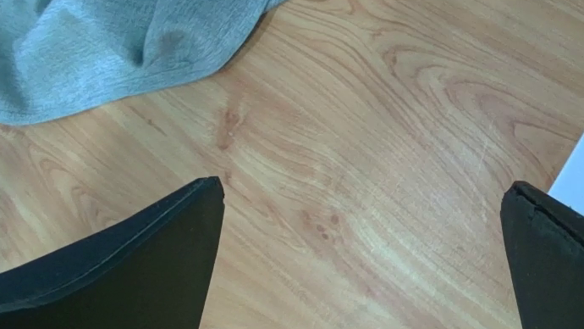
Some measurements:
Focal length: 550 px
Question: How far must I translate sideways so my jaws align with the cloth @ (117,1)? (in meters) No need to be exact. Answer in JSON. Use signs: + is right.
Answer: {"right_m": -0.16}

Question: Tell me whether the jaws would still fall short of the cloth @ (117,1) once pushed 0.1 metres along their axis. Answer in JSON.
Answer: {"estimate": true}

